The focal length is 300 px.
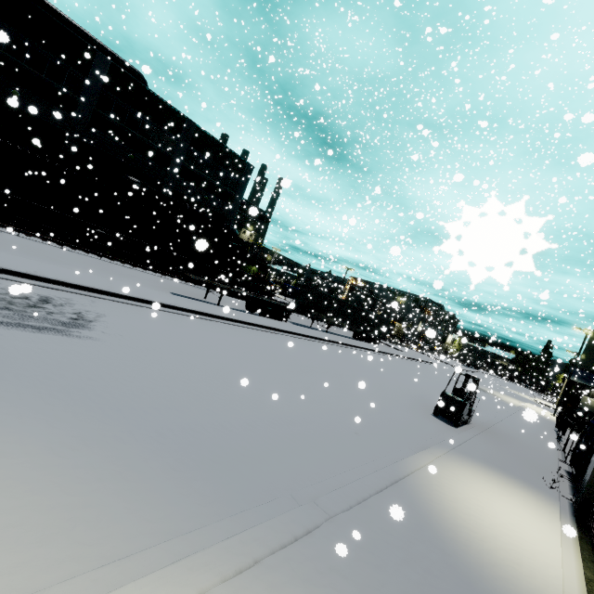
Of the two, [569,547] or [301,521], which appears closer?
[301,521]

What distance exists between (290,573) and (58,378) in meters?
5.00

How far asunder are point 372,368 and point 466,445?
9.96 m

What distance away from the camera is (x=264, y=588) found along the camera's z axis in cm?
280

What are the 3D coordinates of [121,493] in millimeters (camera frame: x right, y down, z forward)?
(-2099, 2343, 3545)

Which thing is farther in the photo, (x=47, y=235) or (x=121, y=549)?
(x=47, y=235)

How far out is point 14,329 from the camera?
6473 millimetres

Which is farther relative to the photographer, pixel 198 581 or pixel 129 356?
pixel 129 356

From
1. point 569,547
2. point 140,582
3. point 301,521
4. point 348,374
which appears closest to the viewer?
point 140,582

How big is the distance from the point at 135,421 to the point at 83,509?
1818 mm

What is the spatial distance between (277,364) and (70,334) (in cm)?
679

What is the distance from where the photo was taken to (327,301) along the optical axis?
2891 cm

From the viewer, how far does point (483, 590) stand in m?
3.85

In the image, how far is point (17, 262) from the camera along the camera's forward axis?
10992 millimetres

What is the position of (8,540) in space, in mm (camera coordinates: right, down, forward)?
(-2585, 2185, 2664)

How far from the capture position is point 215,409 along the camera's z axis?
20.9ft

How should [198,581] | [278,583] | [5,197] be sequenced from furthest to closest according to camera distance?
[5,197] > [278,583] > [198,581]

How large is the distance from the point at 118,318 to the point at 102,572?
337 inches

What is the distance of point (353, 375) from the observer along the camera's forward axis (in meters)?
15.1

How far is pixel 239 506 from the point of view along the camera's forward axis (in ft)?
13.2

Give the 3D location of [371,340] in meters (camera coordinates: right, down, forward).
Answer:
(9.21, 5.32, 36.62)

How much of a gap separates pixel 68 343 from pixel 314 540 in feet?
21.6

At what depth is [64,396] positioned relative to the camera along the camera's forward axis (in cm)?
489
